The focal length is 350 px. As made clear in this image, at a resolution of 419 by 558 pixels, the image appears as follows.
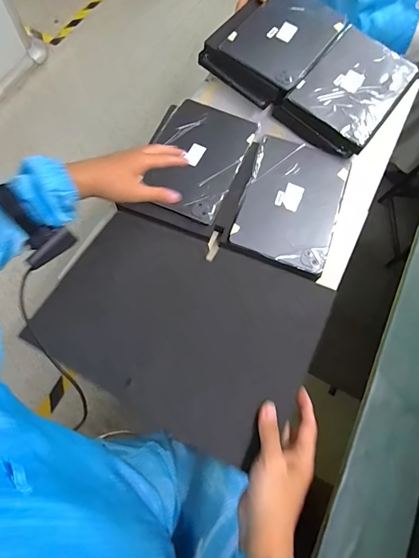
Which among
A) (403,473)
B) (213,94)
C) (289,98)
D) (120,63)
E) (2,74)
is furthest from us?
(120,63)

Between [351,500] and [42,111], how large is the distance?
5.556ft

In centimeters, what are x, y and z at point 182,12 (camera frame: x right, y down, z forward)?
(-13.2, -128.8, 160.3)

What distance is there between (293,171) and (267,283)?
273 mm

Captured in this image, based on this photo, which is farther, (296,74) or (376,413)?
(296,74)

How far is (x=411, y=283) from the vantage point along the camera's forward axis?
0.500 meters

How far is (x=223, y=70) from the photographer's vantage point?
0.694 m

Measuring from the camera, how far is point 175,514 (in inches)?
19.98

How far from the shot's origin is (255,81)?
67.6cm

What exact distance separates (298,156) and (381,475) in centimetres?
52.6

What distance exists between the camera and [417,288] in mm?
497

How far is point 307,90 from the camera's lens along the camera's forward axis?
658 millimetres

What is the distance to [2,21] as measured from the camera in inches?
49.58

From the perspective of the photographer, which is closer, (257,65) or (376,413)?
(376,413)

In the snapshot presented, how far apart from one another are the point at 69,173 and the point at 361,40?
0.680 m

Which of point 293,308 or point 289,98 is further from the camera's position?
point 289,98

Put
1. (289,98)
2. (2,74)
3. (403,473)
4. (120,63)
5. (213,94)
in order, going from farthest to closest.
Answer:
(120,63), (2,74), (213,94), (289,98), (403,473)

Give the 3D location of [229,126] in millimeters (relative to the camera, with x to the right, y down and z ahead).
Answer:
(40, -305, 675)

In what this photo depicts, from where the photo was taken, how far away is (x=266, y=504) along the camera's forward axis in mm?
345

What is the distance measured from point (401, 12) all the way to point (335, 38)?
34.3cm

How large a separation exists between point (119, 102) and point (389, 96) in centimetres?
124.5

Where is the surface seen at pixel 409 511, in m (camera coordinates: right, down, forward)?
(0.221, 0.255, 0.398)

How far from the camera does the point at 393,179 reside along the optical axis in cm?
131.1
